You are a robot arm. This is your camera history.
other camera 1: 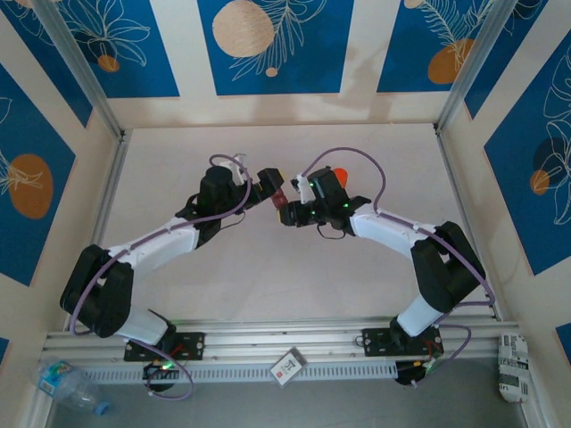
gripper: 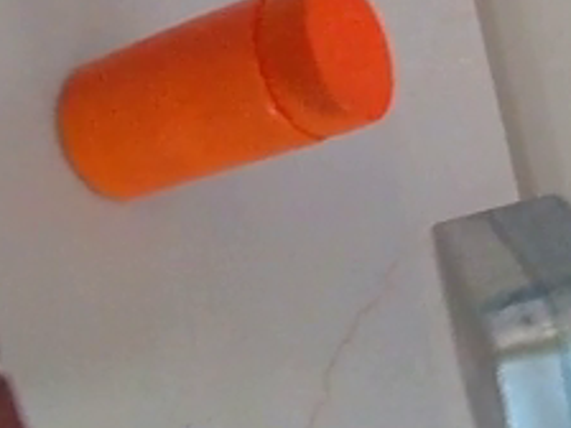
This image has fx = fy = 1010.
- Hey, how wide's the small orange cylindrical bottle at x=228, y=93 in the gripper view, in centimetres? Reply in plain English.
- Around 4.9 centimeters, I'd say.
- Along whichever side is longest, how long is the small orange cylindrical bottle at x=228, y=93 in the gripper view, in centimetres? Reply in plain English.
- Around 11.9 centimeters long.
